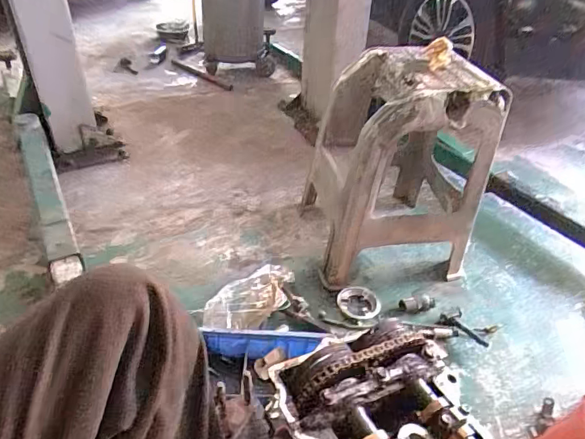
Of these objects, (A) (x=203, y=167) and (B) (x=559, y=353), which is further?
(A) (x=203, y=167)

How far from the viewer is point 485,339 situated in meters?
1.247

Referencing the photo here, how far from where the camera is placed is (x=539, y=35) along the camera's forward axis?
238.7cm

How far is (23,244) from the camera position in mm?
1381

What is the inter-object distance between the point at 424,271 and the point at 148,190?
1017 millimetres

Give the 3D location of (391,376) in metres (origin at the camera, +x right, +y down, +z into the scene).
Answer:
(0.111, 0.176, 0.505)

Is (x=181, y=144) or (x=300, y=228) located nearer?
(x=300, y=228)

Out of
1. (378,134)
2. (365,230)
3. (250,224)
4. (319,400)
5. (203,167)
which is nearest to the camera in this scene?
(319,400)

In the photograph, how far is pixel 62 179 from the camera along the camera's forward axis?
1646 mm

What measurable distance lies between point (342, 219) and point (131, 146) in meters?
1.063

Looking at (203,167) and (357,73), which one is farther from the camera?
(203,167)

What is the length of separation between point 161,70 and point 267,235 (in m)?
1.472

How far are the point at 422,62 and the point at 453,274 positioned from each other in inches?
25.85

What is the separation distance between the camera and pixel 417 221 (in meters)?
1.261

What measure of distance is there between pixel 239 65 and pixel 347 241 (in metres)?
1.557

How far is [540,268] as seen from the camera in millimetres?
1535

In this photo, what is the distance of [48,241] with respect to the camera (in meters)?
1.250

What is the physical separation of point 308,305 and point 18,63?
1819mm

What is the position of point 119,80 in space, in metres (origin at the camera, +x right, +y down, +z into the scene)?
(-0.857, -0.689, 2.232)

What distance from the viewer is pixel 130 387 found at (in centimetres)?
38.8

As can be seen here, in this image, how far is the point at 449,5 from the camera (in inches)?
99.07

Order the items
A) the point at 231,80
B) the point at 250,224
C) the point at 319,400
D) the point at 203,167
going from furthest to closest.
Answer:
the point at 231,80 > the point at 203,167 > the point at 250,224 > the point at 319,400

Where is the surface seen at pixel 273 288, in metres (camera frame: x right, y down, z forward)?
(-0.053, 0.188, 1.235)
